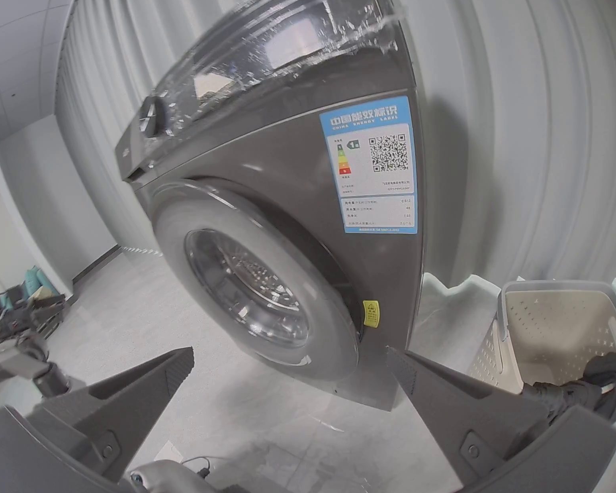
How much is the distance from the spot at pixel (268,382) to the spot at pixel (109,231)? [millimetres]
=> Best guess: 3818 millimetres.
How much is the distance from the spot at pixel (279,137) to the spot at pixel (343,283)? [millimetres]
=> Best guess: 165 millimetres.
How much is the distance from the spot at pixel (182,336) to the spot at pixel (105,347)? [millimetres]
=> Best guess: 727 millimetres.
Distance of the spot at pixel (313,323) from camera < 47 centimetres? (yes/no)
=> yes
